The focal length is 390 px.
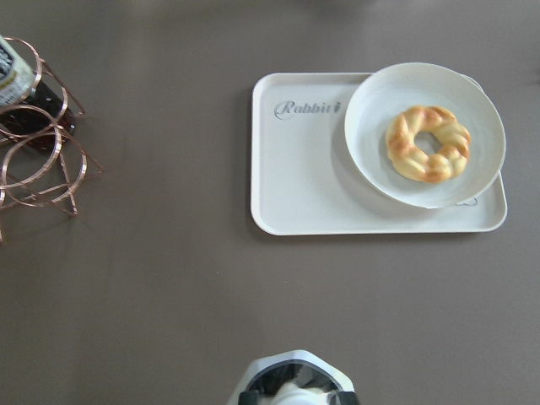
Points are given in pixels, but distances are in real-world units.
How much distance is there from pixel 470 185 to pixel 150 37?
459mm

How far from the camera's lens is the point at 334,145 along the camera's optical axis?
0.50m

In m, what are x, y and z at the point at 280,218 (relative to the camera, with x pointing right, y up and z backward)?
(0.012, -0.017, -0.465)

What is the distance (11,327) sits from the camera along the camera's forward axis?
0.42 metres

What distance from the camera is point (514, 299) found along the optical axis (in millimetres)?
454

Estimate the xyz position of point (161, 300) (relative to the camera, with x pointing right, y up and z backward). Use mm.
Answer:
(-120, -106, -434)

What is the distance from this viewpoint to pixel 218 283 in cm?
44.3

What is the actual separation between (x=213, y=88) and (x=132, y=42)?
130mm

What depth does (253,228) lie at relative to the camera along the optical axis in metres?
0.46

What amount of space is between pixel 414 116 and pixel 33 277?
481 mm

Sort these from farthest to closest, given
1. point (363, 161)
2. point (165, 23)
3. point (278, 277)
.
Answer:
point (165, 23) → point (363, 161) → point (278, 277)

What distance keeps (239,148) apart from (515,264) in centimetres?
36.1

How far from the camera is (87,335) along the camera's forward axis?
1.376ft

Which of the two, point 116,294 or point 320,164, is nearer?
point 116,294

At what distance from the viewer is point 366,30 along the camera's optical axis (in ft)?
1.82

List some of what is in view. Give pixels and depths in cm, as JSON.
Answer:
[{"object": "tray", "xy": [303, 177], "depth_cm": 48.2}]

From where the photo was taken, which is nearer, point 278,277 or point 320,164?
point 278,277

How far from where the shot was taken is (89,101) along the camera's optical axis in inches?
19.68
